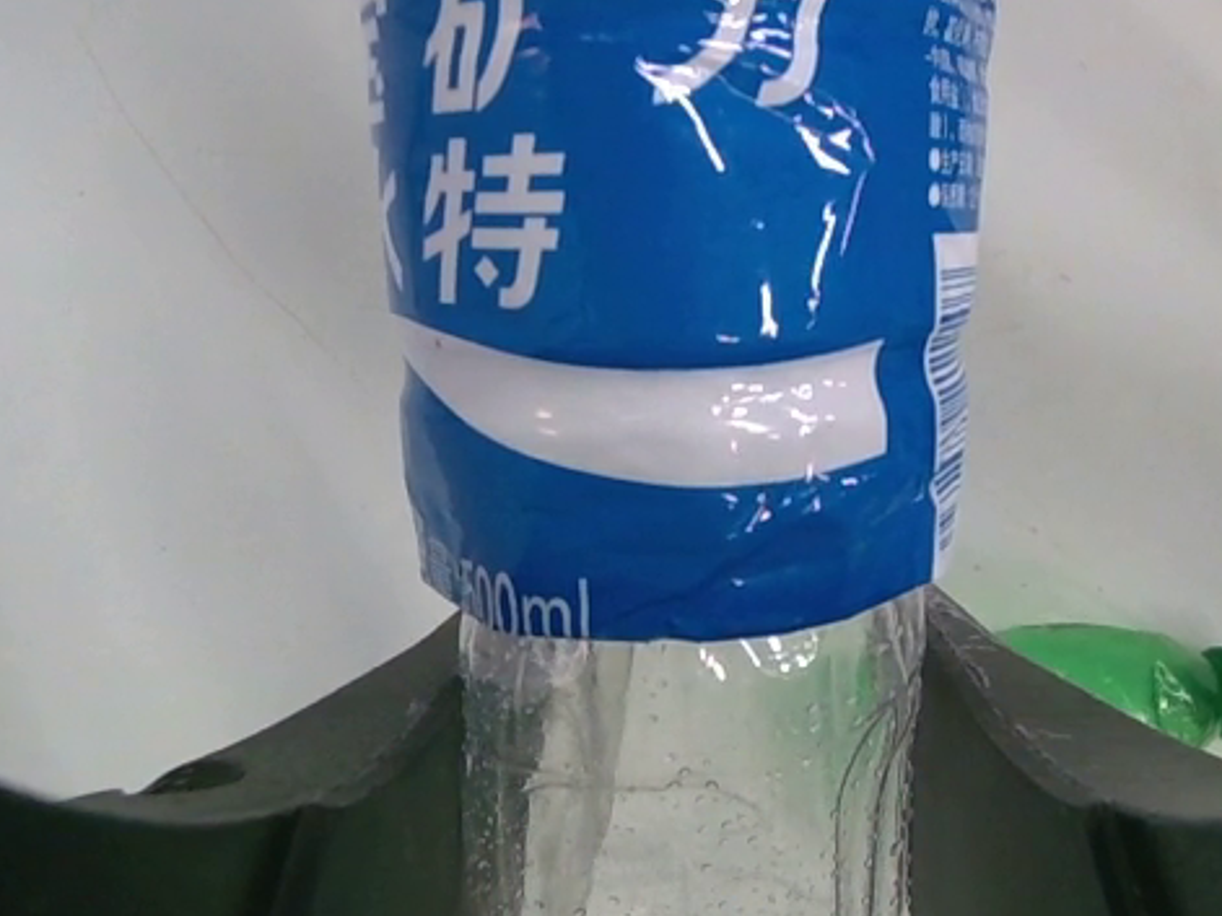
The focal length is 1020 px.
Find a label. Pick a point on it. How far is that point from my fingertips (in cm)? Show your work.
Where the fingertips would meet: at (717, 587), depth ≈ 14.9 cm
Label: at (678, 68), depth ≈ 7.5 cm
Forward = object depth - fingertip depth = 7.5 - 14.9 = -7.4 cm
Right of the fingertips ≈ -0.2 cm
Down from the fingertips ≈ -4.7 cm
Total distance = √(forward² + right² + down²) = √((-7.4)² + (-0.2)² + (-4.7)²) = 8.8 cm
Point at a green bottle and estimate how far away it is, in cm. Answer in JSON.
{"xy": [1197, 694], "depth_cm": 33.4}
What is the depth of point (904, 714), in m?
0.107
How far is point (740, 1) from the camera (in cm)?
7.5
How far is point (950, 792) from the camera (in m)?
0.104
